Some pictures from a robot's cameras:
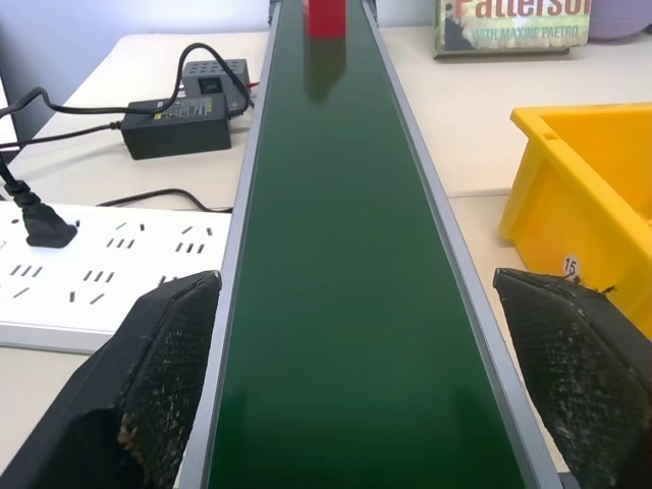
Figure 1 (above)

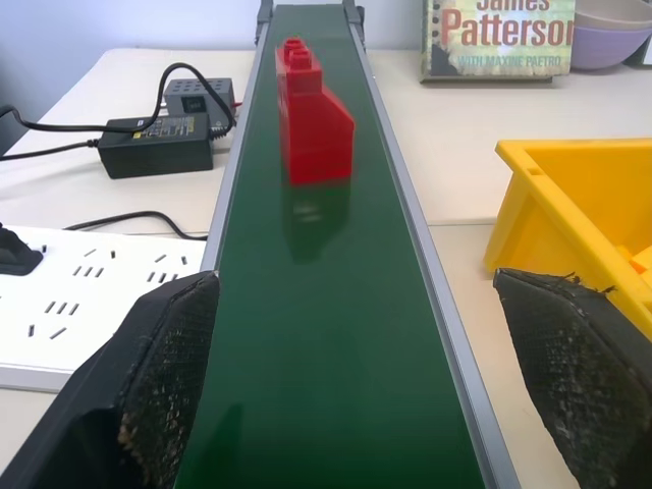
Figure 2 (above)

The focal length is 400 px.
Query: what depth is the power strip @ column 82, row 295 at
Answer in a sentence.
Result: The distance between the lens and the power strip @ column 82, row 295 is 21.1 centimeters.
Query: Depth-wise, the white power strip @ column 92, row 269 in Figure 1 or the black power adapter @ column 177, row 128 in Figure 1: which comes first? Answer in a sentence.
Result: Between the white power strip @ column 92, row 269 in Figure 1 and the black power adapter @ column 177, row 128 in Figure 1, the one closer to the camera is the white power strip.
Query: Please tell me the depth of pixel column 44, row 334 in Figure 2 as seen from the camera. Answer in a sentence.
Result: The z-distance from the camera to pixel column 44, row 334 in Figure 2 is 19.3 centimeters.
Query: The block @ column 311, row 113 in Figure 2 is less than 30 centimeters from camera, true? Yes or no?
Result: yes
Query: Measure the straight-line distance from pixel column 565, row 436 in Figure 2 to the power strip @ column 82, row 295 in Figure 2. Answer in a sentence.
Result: Going straight from pixel column 565, row 436 in Figure 2 to the power strip @ column 82, row 295 in Figure 2 covers 22.1 centimeters.
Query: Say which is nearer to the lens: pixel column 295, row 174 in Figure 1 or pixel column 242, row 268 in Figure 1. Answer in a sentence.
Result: Between pixel column 295, row 174 in Figure 1 and pixel column 242, row 268 in Figure 1, the lens is nearest to pixel column 242, row 268 in Figure 1.
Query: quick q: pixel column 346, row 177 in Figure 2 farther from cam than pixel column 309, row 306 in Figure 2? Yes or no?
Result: yes
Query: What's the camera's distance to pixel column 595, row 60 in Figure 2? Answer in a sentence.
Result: The camera sees pixel column 595, row 60 in Figure 2 at a depth of 52.9 centimeters.
